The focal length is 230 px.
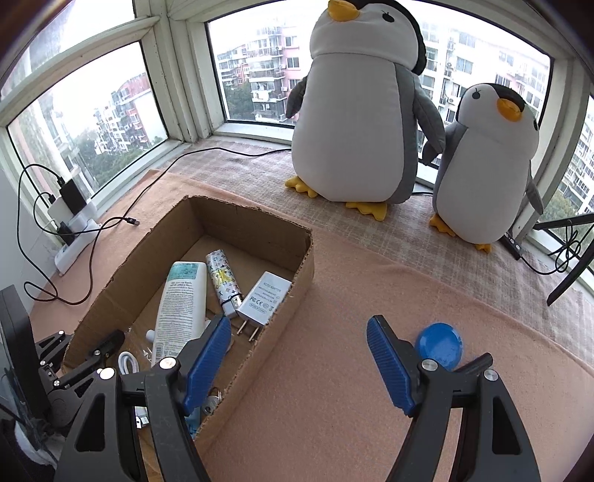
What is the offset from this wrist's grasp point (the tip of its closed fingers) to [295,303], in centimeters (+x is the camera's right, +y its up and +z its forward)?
(-0.3, -0.2, 6.3)

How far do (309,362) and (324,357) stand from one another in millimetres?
14

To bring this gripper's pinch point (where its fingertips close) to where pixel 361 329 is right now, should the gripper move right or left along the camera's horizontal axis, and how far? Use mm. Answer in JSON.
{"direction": "right", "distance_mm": 58}

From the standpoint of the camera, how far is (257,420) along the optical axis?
157 mm

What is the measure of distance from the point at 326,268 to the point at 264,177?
203mm

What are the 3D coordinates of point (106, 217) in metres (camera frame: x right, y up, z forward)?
(-0.395, 0.084, 0.346)

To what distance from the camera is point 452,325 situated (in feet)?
0.628

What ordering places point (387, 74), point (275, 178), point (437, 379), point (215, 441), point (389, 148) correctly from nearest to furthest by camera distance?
point (437, 379) → point (215, 441) → point (387, 74) → point (389, 148) → point (275, 178)

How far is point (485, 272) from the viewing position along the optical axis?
0.739 ft

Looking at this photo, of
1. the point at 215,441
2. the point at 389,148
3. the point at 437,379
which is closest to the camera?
the point at 437,379

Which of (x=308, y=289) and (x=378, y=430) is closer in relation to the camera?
(x=378, y=430)

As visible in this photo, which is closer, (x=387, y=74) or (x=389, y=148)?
(x=387, y=74)

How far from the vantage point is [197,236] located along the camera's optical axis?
0.891ft

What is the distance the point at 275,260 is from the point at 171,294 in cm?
11.2

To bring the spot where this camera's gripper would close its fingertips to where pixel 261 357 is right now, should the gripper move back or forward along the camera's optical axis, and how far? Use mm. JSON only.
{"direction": "forward", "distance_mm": 31}

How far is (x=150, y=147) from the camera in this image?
1.451 feet

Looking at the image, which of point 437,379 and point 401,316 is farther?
point 401,316

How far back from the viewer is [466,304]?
20.1 centimetres

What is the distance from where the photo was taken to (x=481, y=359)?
153mm

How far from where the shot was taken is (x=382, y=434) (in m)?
0.141

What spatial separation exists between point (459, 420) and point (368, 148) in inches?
11.82

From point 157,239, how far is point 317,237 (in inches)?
7.30

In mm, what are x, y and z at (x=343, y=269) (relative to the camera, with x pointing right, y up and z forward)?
(49, -13, 242)

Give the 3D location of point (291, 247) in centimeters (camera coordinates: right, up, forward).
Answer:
(-0.6, 1.0, 21.6)

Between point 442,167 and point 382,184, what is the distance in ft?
0.282

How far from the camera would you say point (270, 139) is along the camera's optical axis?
428 millimetres

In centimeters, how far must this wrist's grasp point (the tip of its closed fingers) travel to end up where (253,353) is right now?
3.7
